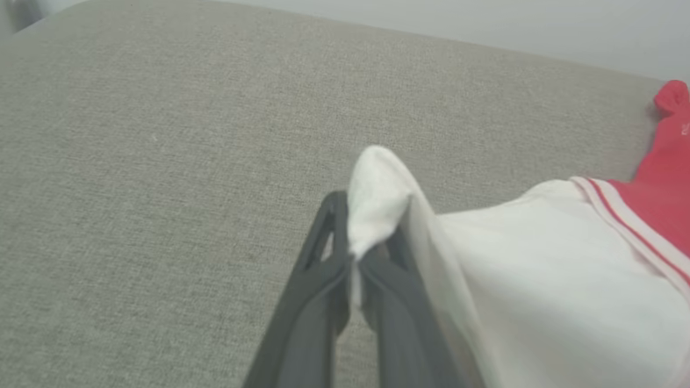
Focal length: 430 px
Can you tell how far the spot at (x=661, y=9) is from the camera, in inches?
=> 20.9
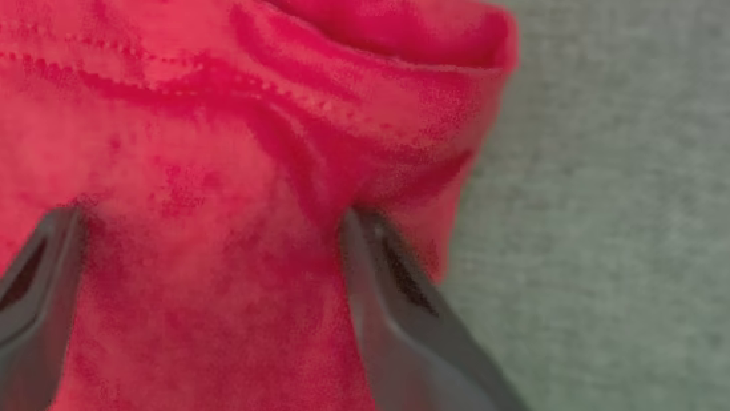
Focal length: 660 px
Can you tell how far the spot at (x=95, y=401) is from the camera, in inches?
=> 3.8
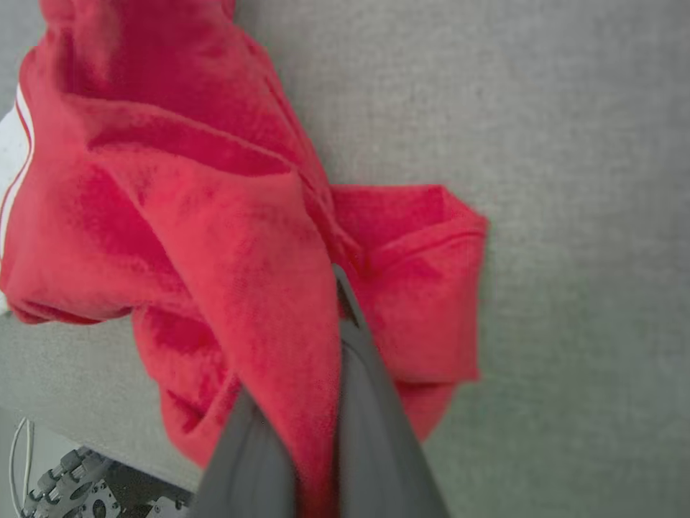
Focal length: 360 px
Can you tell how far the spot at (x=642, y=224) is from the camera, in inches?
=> 4.2
